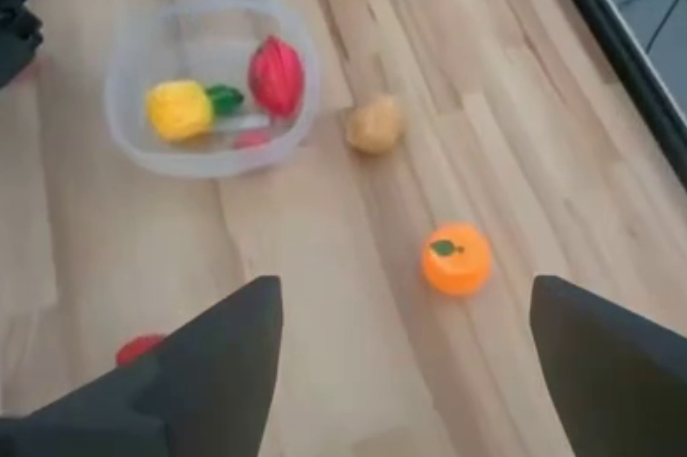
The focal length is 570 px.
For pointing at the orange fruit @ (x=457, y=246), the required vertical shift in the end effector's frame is down.
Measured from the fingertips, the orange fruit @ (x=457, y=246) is 316 millimetres away.
